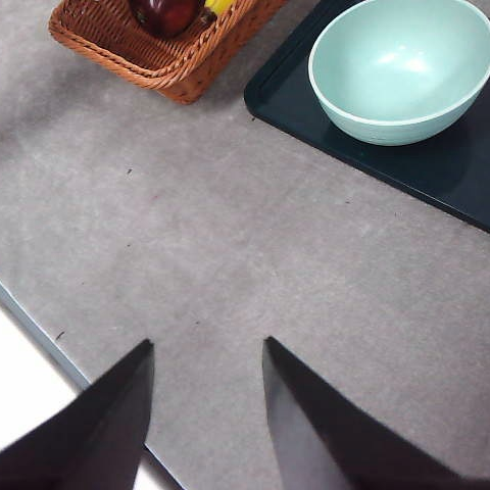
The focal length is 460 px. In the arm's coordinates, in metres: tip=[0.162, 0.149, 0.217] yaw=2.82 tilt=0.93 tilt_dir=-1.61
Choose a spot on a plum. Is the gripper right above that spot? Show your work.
Plum: pixel (165, 15)
Spot straight below the gripper: (313, 441)
Offset right in the picture ≈ -0.094 m
Offset up in the picture ≈ 0.369 m
Picture right, in the arm's axes = (cos(yaw), sin(yaw)) = (cos(2.82), sin(2.82)) = (-0.949, 0.316)
Picture up, in the arm's axes = (-sin(yaw), cos(yaw)) = (-0.316, -0.949)
Move = offset right × picture right + offset up × picture up = -0.094 × (-0.949, 0.316) + 0.369 × (-0.316, -0.949) = (-0.027, -0.380) m
Goal = tip + move = (0.162, 0.149) + (-0.027, -0.380) = (0.135, -0.231) m
Distance to move = √((-0.027)² + (-0.380)²) = 0.381 m
Lined up (within 0.02 m)? 0.381 ≥ 0.02, so no
